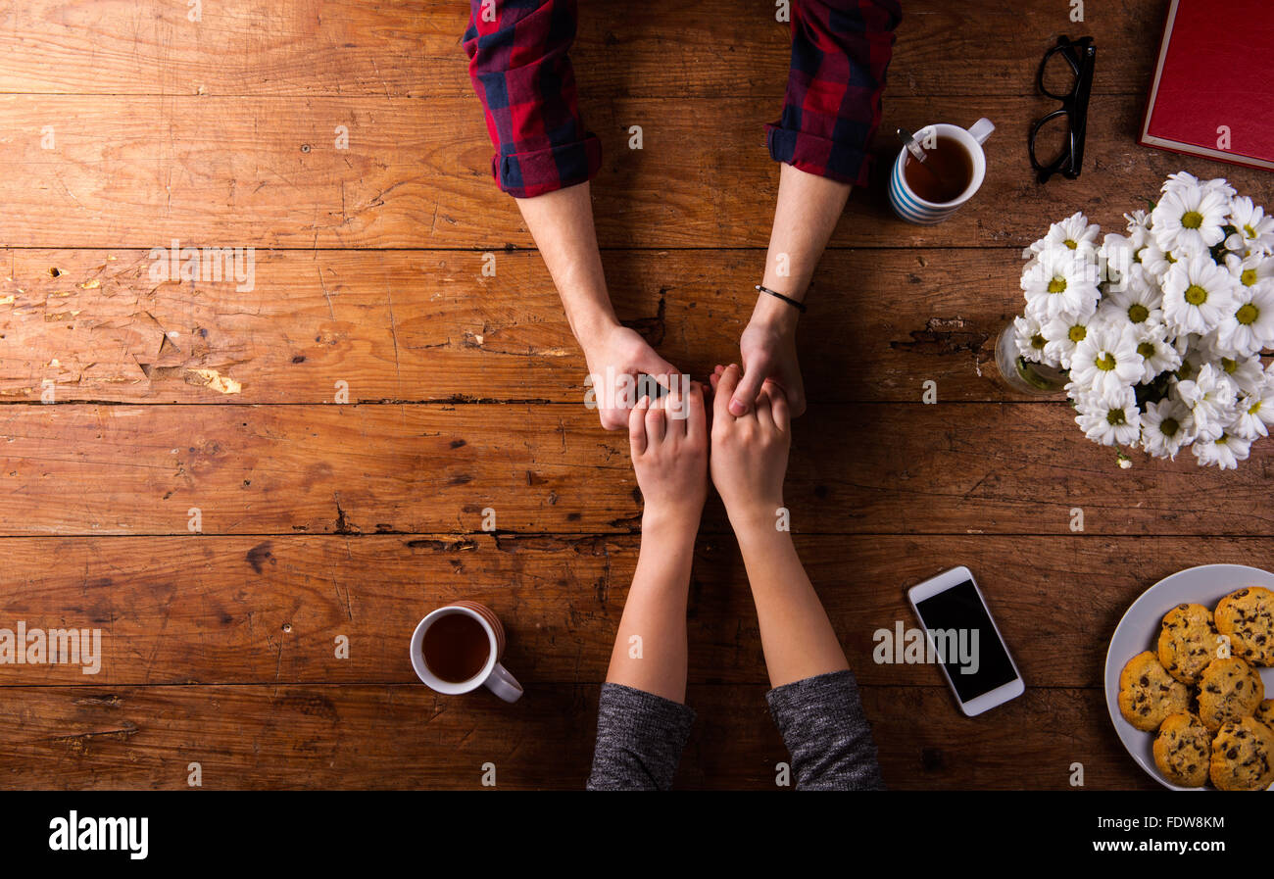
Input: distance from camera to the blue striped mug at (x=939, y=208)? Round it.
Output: approximately 73 cm
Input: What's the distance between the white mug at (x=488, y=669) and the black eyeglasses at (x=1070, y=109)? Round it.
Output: approximately 78 cm
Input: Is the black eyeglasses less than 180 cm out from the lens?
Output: yes
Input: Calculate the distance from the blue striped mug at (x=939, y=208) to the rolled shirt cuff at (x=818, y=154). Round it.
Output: approximately 12 cm
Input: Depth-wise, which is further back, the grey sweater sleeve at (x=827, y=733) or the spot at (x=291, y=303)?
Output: the spot at (x=291, y=303)
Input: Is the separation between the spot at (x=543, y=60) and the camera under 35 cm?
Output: no
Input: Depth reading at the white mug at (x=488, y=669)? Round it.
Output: approximately 70 cm
